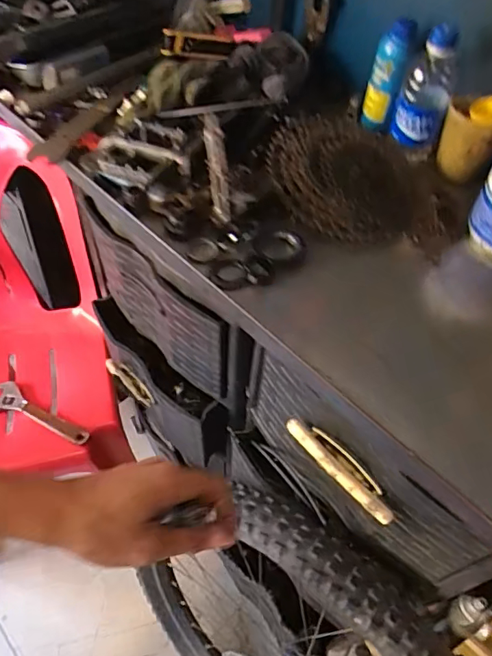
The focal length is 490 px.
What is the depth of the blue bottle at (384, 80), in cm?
64.1
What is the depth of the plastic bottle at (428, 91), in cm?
61.3
